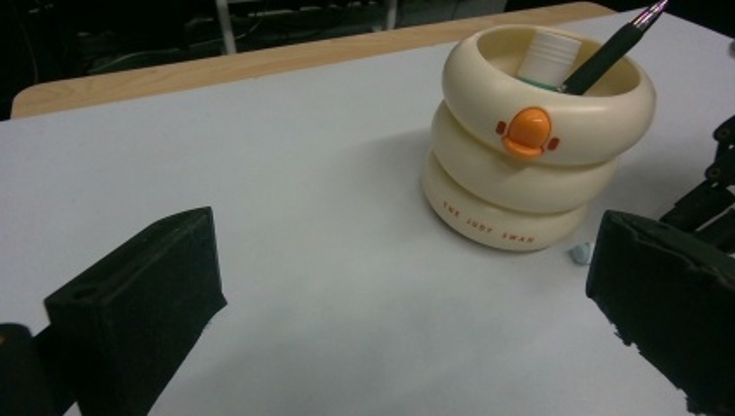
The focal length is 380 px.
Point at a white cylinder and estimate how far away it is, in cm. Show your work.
Pixel: (546, 54)
Edge pixels: (527, 50), (571, 68)
Apparent size = √((571 - 527)² + (68 - 50)²) = 48 px
Real size ≈ 2.7 cm
Depth = focal length · real size / apparent size = 380 · 2.7 / 48 = 21.4 cm
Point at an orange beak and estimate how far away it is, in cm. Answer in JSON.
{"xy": [527, 132], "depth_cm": 15.8}
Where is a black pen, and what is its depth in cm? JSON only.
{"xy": [607, 56], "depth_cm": 18.5}
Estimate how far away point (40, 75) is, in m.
1.060
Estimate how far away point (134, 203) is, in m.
0.232
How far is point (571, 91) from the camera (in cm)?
19.6
